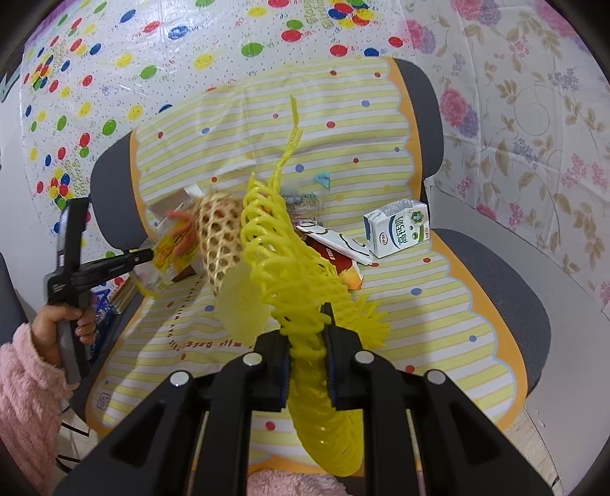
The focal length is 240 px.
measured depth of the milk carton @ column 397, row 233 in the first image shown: 349 mm
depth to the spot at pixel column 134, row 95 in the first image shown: 370 mm
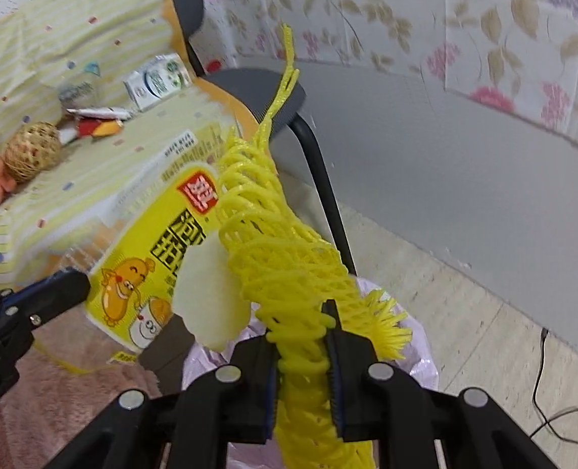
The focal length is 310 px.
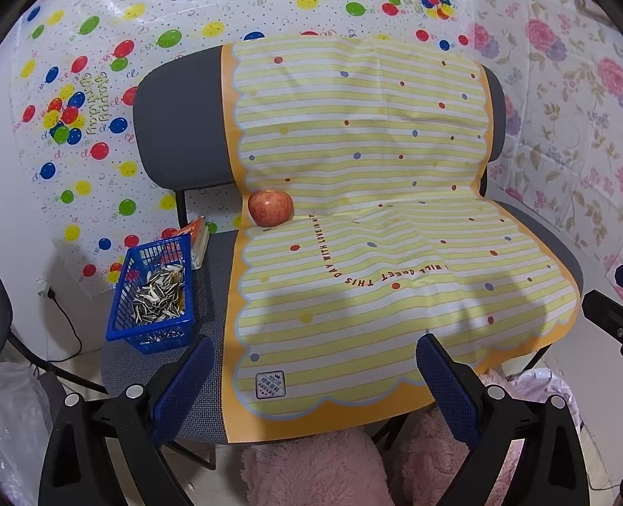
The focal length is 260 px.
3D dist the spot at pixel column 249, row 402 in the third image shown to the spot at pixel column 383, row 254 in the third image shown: 250 mm
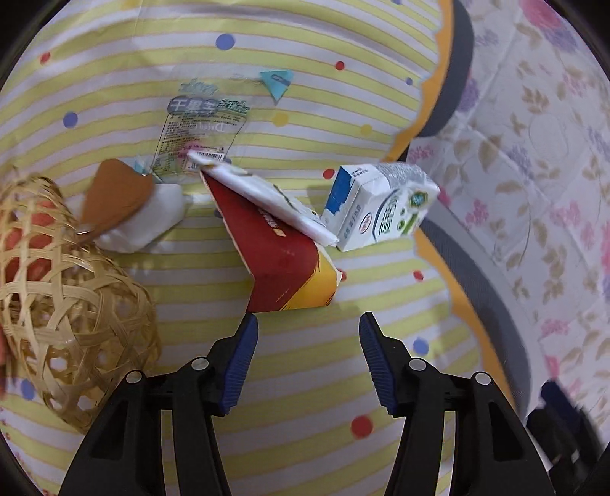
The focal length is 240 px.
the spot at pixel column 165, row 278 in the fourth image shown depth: 134 mm
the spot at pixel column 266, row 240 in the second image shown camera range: 97 mm
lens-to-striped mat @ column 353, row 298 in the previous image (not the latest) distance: 294 mm
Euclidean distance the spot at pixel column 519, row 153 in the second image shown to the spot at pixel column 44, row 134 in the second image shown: 706 mm
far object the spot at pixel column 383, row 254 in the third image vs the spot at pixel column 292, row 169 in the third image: the spot at pixel column 292, row 169 in the third image
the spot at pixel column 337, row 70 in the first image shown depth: 328 mm
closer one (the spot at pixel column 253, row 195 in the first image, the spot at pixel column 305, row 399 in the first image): the spot at pixel column 305, row 399 in the first image
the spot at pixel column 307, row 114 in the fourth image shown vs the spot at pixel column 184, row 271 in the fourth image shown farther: the spot at pixel column 307, row 114 in the fourth image shown
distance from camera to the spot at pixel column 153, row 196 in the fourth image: 132 mm
